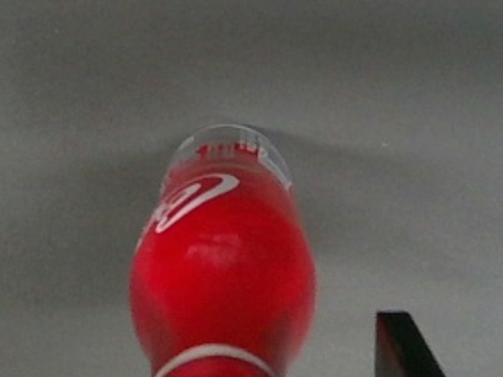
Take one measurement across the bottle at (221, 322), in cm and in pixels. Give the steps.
Physical span ≈ 4.3 cm
Edge pixels: (134, 322), (308, 322)
Apparent span = 308 − 134 = 174 px
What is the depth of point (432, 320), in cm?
30.0
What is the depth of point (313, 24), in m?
0.283
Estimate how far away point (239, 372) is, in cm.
12.2
